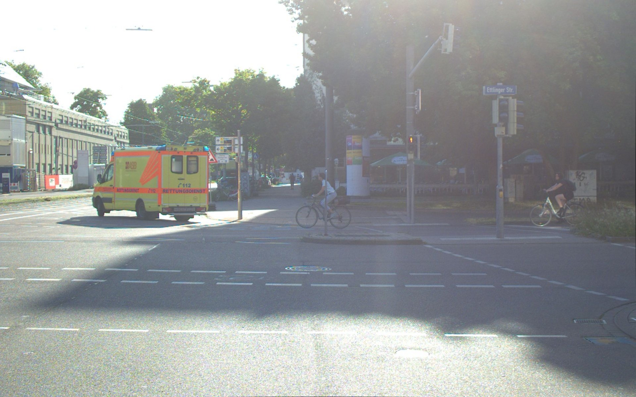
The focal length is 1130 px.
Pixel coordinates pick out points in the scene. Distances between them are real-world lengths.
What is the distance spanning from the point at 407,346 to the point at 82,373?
324cm

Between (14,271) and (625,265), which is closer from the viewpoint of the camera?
(14,271)

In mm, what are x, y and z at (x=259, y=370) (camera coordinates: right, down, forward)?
(-466, 1450, 9393)

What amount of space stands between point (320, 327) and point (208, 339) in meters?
1.41

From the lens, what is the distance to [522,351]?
34.8 feet

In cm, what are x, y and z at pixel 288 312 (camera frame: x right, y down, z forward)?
(-32, 137, 1322)

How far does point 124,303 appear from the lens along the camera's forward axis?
1399 cm

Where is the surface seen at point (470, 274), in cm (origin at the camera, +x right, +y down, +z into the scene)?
(250, 128, 1832)

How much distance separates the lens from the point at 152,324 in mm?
11976

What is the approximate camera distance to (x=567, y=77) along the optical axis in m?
43.1

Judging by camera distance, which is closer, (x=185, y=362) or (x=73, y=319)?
(x=185, y=362)

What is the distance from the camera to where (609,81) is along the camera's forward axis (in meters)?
42.2

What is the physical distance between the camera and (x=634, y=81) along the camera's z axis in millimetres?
44012

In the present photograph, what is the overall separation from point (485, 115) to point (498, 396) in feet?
122

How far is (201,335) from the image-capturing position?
1117cm

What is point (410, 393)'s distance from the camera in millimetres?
8495

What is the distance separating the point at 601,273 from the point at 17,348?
36.2 ft

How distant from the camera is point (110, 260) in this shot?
65.3ft

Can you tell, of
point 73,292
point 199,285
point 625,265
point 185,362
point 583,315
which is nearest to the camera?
point 185,362

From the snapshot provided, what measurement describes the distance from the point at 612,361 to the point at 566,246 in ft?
44.5

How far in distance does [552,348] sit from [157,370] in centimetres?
391

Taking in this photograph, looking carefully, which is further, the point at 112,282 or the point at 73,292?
the point at 112,282

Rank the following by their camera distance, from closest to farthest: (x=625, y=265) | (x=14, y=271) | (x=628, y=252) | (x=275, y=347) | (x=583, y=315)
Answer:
(x=275, y=347) < (x=583, y=315) < (x=14, y=271) < (x=625, y=265) < (x=628, y=252)
